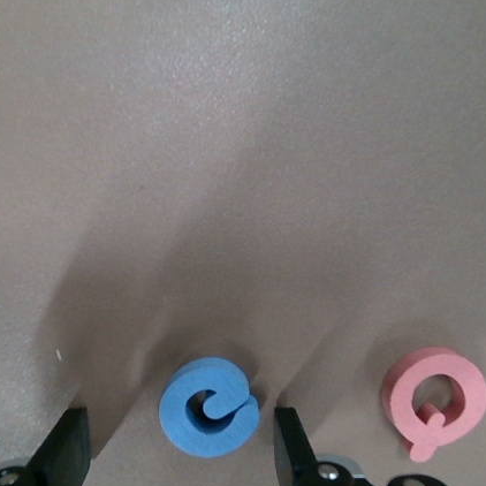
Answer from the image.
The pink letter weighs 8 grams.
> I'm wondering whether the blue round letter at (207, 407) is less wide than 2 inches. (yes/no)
Yes.
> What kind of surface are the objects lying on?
They are lying on a plain, greyish-beige surface with a slight sheen.
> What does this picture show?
Two foam-like letter shapes, one blue and one pink, lie on a plain greyish-beige surface near the open black fingers of a gripper.
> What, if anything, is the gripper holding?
Nothing
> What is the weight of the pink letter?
8 grams
